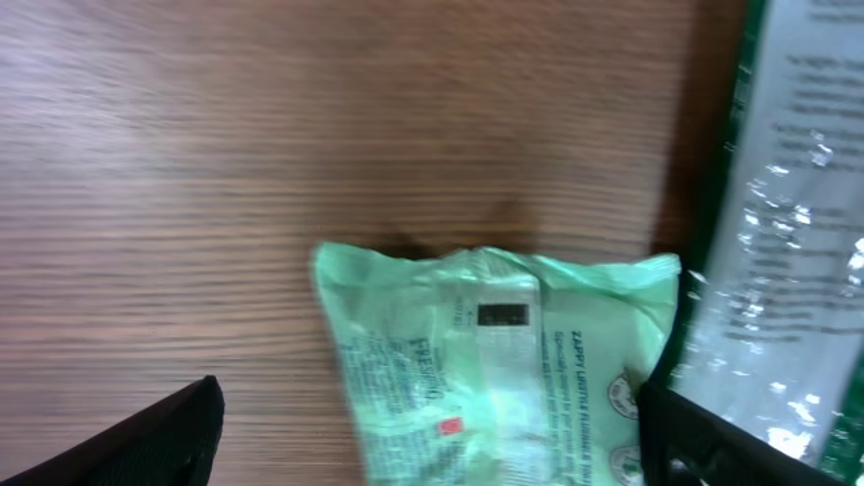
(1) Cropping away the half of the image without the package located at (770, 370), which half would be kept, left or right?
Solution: right
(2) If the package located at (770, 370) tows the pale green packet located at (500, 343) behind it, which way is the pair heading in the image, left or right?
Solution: right
